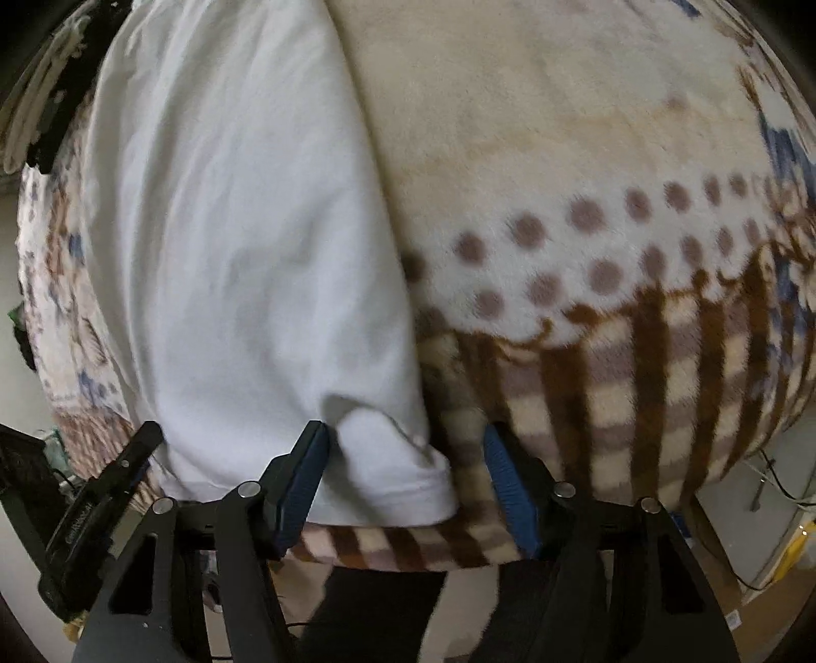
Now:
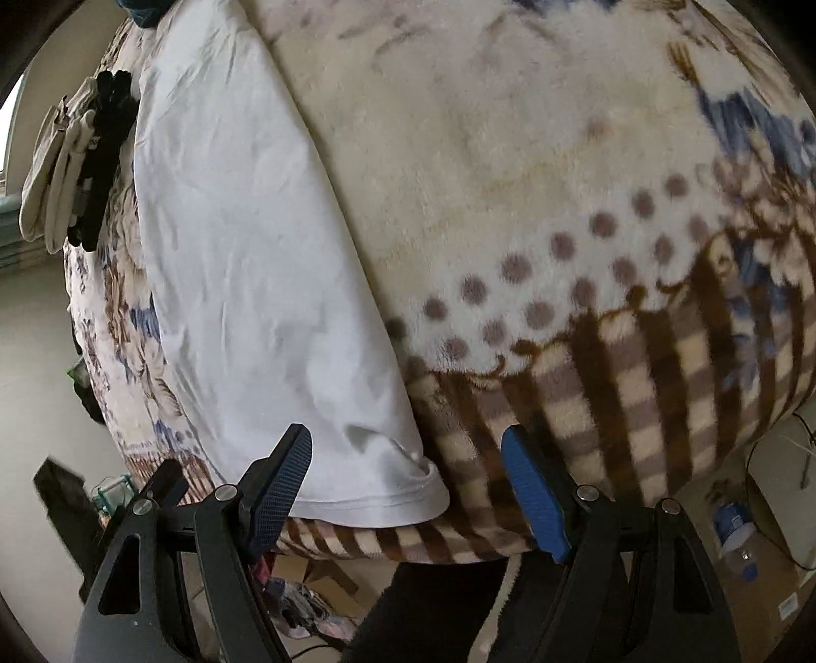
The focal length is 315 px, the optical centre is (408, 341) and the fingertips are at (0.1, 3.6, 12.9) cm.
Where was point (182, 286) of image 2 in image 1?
[123, 208]
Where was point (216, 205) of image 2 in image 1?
[187, 104]
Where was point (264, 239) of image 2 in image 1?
[244, 140]
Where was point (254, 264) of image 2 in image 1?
[220, 172]
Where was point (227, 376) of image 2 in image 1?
[162, 318]
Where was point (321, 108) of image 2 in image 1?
[357, 2]
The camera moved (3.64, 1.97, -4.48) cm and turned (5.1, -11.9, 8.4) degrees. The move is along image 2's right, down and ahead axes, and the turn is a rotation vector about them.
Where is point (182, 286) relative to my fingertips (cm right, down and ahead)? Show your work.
In image 1: (123, 208)
Lens distortion: too large to triangulate
Estimated depth ≈ 22.9 cm
Right of the camera ≈ -20.5 cm
Down from the camera ≈ -5.0 cm
From the fingertips = (right, down, depth) - fingertips = (-20.5, -5.0, 22.9) - (0.1, 3.6, 12.9) = (-20.6, -8.6, 10.0) cm
Between the fingers? no
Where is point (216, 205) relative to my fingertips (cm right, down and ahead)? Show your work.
In image 1: (187, 104)
Lens distortion: too large to triangulate
Estimated depth ≈ 19.5 cm
Right of the camera ≈ -14.9 cm
Down from the camera ≈ -10.6 cm
From the fingertips = (right, down, depth) - fingertips = (-14.9, -10.6, 19.5) - (0.1, 3.6, 12.9) = (-15.0, -14.2, 6.6) cm
Between the fingers? no
